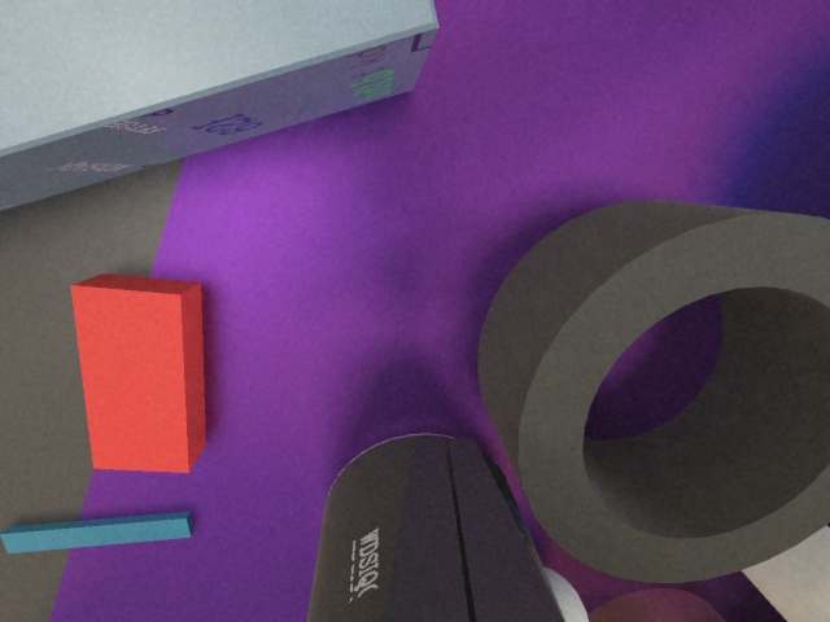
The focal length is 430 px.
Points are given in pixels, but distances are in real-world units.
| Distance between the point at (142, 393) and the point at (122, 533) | 7 cm |
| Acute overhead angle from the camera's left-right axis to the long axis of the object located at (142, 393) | 83 deg |
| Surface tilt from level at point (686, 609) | 84 deg |
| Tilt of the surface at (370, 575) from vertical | 0 deg |
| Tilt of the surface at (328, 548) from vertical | 1 deg |
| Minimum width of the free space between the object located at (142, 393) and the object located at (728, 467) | 9 cm |
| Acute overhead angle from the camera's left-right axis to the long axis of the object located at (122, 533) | 2 deg |
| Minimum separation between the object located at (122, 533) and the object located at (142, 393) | 3 cm |
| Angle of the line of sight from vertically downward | 19 deg |
